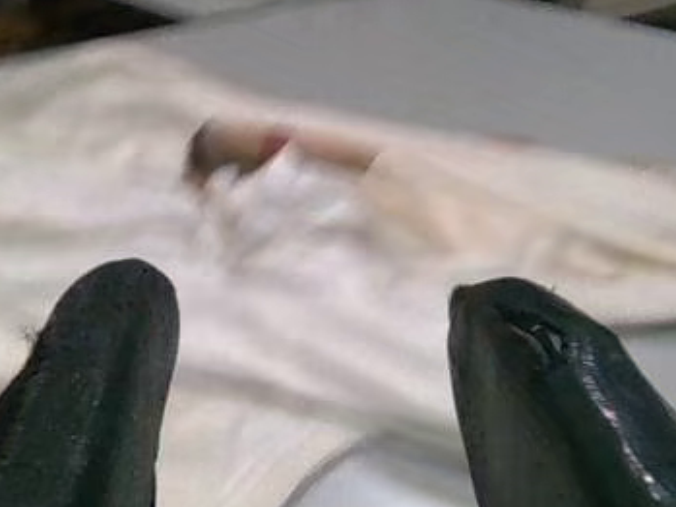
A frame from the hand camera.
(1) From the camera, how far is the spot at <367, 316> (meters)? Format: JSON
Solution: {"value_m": 0.337}
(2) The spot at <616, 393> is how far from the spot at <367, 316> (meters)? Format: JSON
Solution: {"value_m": 0.266}
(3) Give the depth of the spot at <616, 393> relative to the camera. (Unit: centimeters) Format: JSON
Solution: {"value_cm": 7.2}
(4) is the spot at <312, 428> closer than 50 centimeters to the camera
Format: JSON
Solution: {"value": true}
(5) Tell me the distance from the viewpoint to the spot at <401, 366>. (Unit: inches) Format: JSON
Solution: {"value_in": 12.4}
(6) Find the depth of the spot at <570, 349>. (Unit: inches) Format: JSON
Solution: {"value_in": 3.1}
